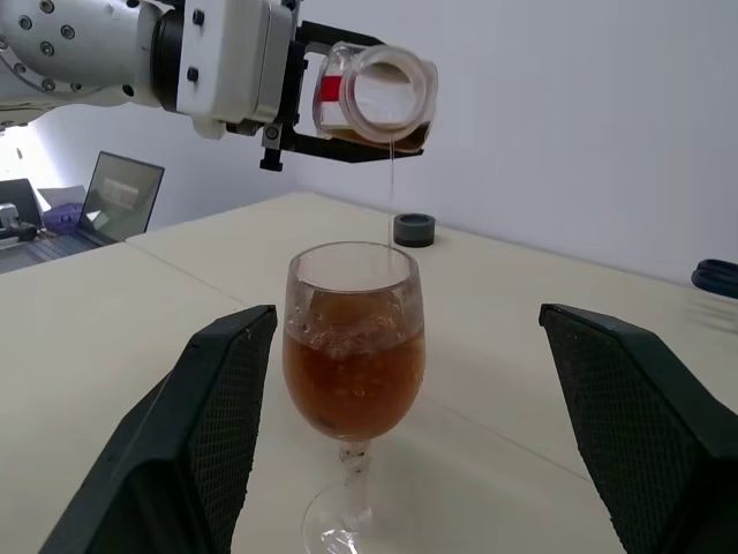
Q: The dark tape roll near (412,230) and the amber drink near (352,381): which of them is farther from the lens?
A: the dark tape roll
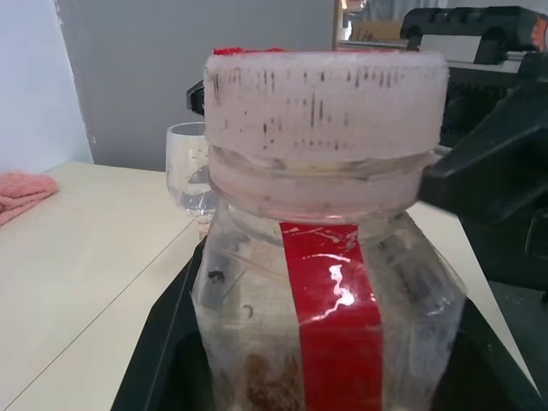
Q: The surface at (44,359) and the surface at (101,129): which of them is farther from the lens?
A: the surface at (101,129)
